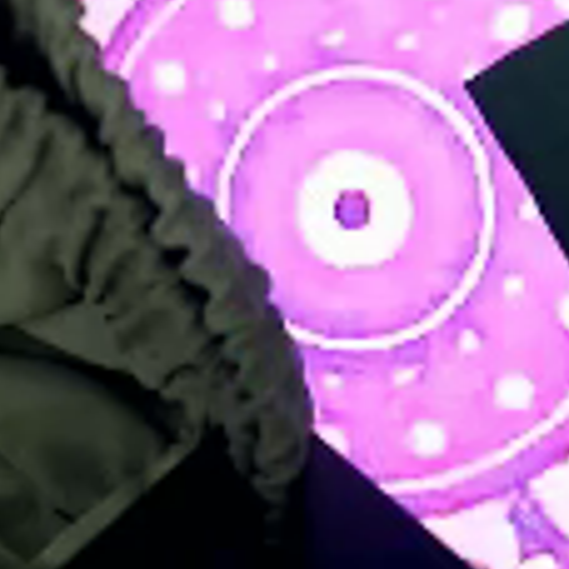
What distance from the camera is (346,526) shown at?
12.7 cm

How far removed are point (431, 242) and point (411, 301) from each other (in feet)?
0.048

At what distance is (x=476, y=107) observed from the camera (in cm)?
25.3

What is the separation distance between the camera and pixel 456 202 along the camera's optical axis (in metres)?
0.263

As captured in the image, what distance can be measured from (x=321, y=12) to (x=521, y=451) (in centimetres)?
11.1

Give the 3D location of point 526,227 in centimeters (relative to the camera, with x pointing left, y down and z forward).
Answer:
(-5.4, -1.3, 26.0)

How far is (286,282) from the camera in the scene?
0.273 metres

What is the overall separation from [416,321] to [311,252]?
1.16 inches

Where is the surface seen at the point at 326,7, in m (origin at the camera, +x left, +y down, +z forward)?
(-0.010, -0.064, 0.266)

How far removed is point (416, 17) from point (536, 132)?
0.039 meters

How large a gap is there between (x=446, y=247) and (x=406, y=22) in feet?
0.170

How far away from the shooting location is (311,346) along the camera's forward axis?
27.3cm

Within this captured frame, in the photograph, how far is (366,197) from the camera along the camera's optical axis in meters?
0.267

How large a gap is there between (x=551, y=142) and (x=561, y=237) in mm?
21

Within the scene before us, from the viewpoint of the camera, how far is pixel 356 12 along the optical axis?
0.264m

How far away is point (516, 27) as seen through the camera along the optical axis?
0.842ft

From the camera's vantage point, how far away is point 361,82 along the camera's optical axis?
265 millimetres

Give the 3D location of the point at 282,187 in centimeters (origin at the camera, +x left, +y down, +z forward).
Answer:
(0.1, -2.3, 27.1)
